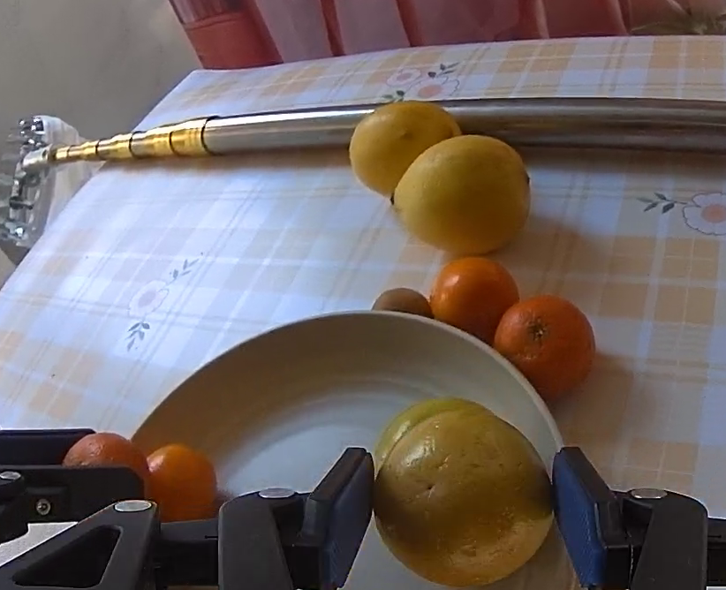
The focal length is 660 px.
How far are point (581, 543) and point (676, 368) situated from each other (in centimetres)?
15.9

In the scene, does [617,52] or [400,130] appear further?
[617,52]

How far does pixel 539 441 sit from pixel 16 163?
28.77 inches

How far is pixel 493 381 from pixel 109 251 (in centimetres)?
33.1

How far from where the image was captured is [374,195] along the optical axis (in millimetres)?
380

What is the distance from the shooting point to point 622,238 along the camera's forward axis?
28.8cm

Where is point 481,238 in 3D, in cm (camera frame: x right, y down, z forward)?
(5.3, -2.5, 29.1)

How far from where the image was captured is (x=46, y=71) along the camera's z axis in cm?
121.7

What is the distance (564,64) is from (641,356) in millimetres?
253

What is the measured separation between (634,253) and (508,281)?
6.8 cm

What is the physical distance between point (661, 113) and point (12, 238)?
69.4 centimetres

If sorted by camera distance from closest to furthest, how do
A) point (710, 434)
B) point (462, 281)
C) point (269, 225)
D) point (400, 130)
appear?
point (710, 434) → point (462, 281) → point (400, 130) → point (269, 225)

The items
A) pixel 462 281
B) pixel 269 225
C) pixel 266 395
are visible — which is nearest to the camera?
pixel 462 281

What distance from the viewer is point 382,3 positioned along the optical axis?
2.729ft

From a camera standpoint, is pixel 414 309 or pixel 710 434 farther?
pixel 414 309

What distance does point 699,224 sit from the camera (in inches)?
10.83

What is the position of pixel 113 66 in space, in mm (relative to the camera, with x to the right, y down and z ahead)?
(-534, -471, 1259)

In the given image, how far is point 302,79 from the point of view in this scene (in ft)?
1.77

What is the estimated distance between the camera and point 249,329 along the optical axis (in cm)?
34.2

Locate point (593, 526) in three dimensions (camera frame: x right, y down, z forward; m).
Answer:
(0.034, 0.036, 0.092)

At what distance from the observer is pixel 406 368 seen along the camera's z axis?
265 mm

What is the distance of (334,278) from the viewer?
13.57 inches

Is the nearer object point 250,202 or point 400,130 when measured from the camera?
point 400,130
